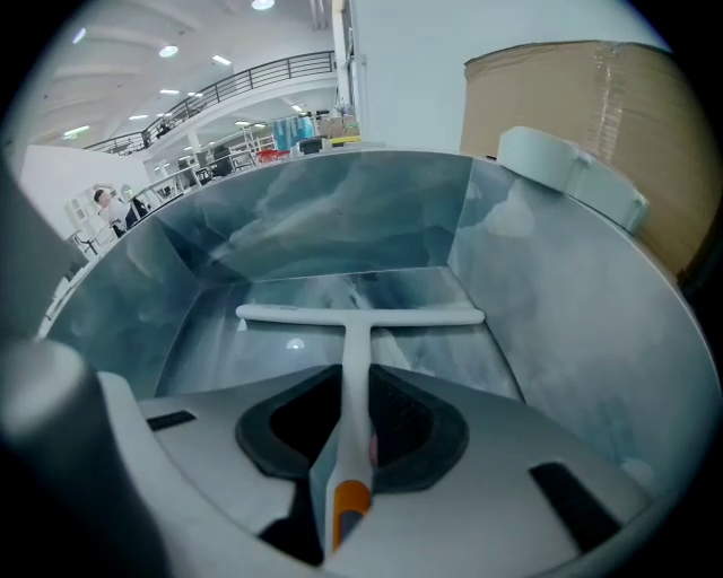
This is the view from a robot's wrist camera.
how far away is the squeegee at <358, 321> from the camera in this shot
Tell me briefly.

The squeegee at <358, 321> lies at roughly 138 millimetres from the camera.

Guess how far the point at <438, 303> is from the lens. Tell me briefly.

The point at <438, 303> has a depth from the camera of 169 millimetres.

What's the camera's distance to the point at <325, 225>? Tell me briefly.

The estimated depth of the point at <325, 225> from the camera is 158 millimetres.

